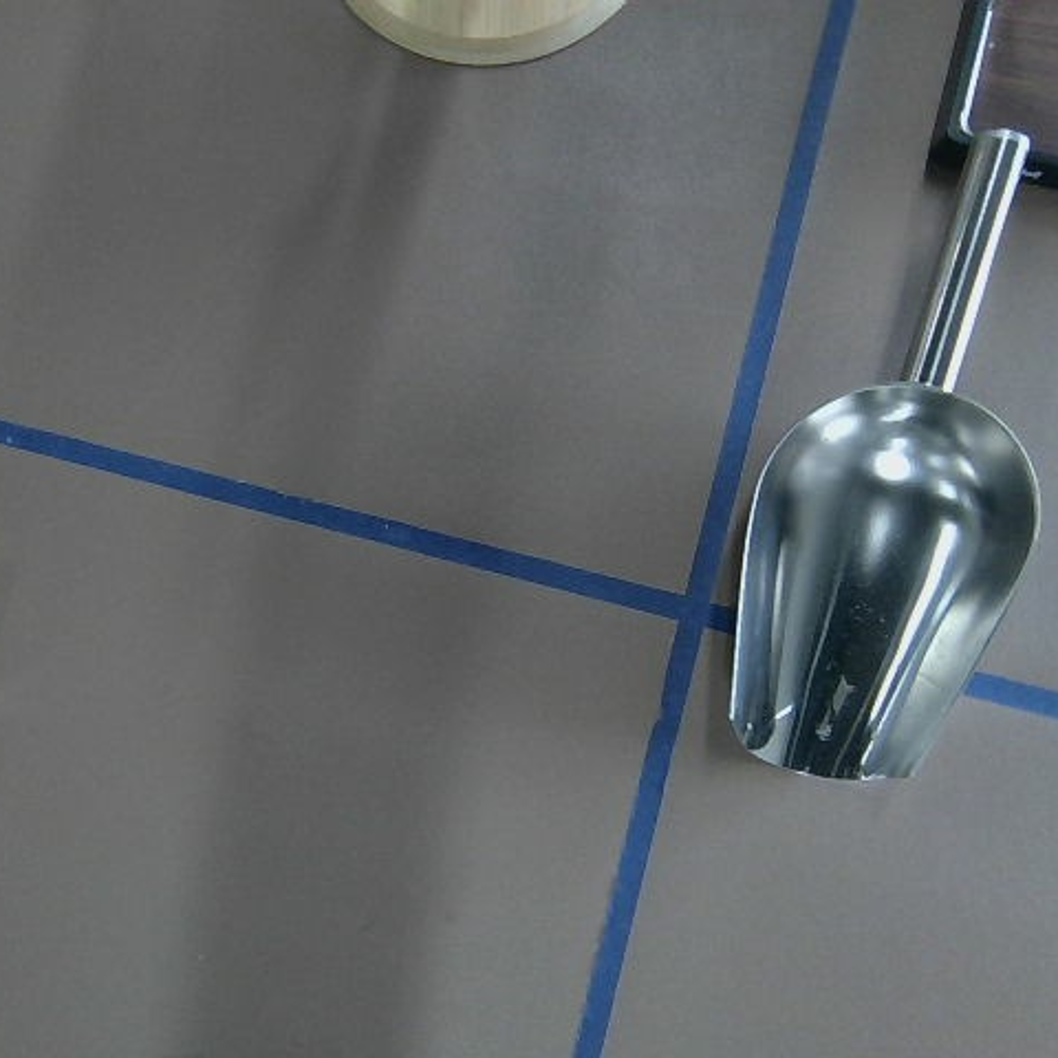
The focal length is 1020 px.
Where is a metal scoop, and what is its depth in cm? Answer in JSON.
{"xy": [882, 585], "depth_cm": 36.6}
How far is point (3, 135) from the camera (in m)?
0.441
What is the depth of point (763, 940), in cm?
38.4
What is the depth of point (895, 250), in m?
0.412
